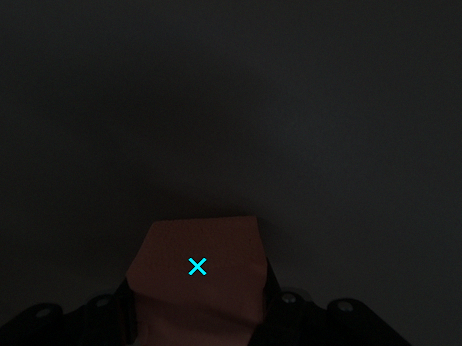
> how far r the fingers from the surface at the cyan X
4.1 centimeters
